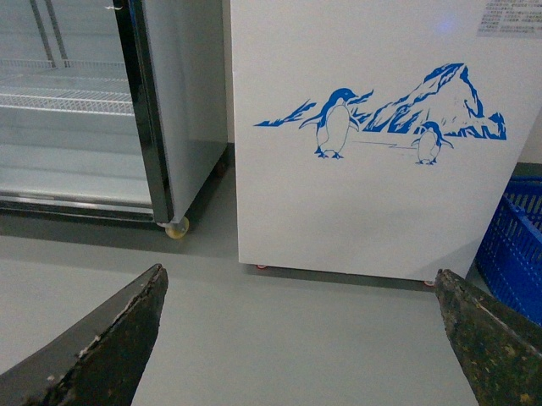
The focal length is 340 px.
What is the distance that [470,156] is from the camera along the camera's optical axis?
57.3 centimetres

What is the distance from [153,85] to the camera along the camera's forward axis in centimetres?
59.5

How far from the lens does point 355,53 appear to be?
1.675 ft

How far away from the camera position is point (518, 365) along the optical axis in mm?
70

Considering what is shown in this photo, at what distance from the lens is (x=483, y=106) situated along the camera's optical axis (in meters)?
0.527

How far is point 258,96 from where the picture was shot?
1.857 feet

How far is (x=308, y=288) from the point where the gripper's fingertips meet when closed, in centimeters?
68.5

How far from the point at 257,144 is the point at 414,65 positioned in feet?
0.926

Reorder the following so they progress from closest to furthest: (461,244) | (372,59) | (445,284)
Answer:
(445,284), (372,59), (461,244)

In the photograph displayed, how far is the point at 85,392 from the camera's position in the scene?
0.211 feet

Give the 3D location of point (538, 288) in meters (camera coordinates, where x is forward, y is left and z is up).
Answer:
(0.616, -0.492, -0.148)

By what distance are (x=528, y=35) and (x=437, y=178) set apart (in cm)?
23.8

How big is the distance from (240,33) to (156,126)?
235mm

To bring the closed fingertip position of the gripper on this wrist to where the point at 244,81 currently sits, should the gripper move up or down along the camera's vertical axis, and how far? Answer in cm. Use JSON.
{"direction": "up", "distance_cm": 23.0}

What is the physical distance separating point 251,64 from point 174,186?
12.37 inches

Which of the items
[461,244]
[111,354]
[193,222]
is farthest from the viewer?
[193,222]

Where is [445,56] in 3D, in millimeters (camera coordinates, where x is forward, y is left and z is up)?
(497, -259, 225)

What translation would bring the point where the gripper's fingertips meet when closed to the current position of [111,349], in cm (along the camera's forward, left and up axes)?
(-3.0, 4.3, -0.9)

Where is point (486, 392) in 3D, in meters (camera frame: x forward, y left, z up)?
(0.079, -0.051, -0.043)

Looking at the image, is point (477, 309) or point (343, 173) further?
point (343, 173)

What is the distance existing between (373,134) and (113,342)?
22.13 inches

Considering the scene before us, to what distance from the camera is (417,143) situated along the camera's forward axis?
0.570m

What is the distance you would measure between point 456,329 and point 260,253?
67.4cm

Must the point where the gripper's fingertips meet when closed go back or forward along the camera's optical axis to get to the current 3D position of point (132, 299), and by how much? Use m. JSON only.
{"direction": "back", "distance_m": 0.021}

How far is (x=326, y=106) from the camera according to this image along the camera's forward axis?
55.7 centimetres

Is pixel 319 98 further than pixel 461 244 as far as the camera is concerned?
No

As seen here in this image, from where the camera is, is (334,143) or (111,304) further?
(334,143)
